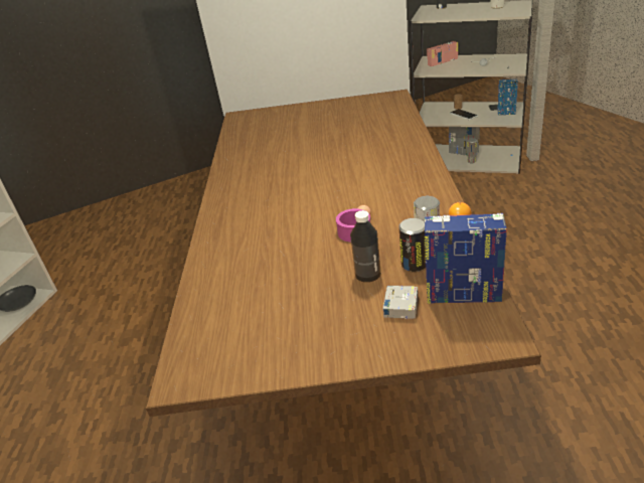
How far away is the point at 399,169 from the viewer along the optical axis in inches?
72.59

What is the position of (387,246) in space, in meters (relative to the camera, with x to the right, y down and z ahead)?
(0.177, 0.012, 1.496)

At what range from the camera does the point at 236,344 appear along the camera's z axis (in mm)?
1261

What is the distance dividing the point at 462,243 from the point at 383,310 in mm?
232

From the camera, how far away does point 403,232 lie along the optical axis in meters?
1.333

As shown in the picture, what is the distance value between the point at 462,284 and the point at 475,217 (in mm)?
155

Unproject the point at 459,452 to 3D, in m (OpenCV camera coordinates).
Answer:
(0.416, 0.638, 1.682)

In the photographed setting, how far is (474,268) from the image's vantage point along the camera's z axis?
121.3cm

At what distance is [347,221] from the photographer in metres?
1.592

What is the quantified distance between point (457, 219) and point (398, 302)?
22.8 centimetres

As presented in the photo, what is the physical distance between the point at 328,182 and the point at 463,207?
0.498m

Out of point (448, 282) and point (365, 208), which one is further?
point (365, 208)

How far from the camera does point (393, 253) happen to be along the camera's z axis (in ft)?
4.809

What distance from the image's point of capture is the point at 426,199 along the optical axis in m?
1.431

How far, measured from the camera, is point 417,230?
1320 mm

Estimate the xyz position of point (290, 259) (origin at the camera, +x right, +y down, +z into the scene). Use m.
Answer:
(-0.084, 0.047, 1.505)

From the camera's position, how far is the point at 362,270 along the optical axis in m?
1.362

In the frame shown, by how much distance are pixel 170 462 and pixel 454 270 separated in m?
1.153

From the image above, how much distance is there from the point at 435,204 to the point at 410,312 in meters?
0.312
